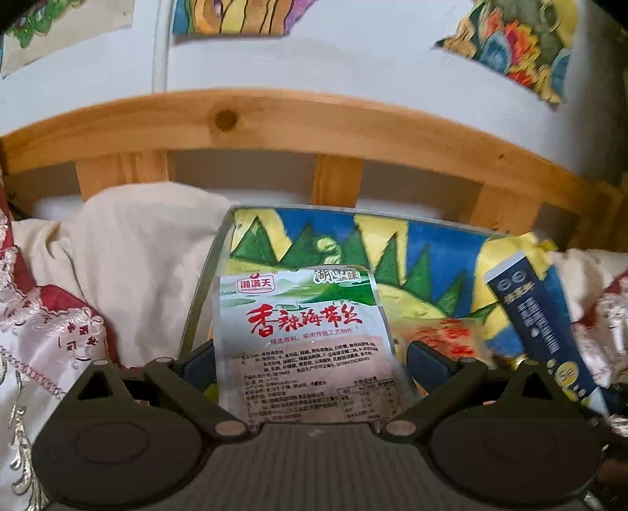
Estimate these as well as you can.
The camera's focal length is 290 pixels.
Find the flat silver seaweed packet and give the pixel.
(298, 315)
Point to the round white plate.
I don't see any round white plate in this image.
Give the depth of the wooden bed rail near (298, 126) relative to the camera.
0.228 metres
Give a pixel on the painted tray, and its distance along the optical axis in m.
(428, 252), 0.276 metres
